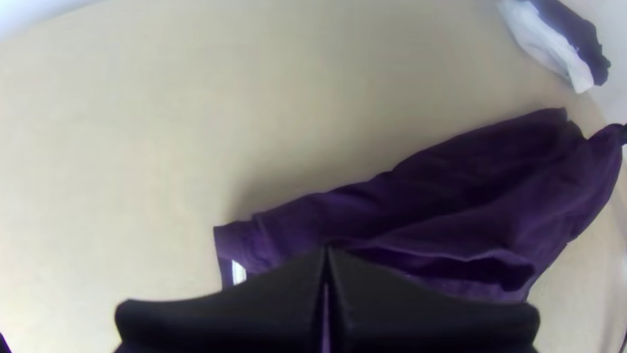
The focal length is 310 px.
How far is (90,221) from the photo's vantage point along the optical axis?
0.192 m

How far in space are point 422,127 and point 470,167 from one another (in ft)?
0.248

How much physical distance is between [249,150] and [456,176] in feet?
0.576

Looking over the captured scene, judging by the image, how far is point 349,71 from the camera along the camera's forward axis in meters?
0.319

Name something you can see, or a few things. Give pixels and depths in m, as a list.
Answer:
- shirt (455, 187): 0.238 m

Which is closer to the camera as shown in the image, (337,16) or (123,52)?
(123,52)

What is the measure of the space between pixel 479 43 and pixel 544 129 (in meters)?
0.197

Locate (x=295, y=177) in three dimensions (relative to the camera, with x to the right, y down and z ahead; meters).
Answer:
(-0.014, 0.001, 0.251)

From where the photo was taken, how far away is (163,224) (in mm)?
208

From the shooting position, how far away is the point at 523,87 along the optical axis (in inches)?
16.79

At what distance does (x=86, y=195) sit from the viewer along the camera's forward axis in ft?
0.650

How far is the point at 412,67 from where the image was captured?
0.351 m

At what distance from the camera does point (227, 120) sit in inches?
10.13

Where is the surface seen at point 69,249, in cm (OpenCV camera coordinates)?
(-18.6, 5.6, 17.8)

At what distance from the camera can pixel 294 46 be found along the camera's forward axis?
1.035 feet

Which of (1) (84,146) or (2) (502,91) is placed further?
(2) (502,91)

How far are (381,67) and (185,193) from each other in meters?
0.250

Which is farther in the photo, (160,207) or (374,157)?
(374,157)
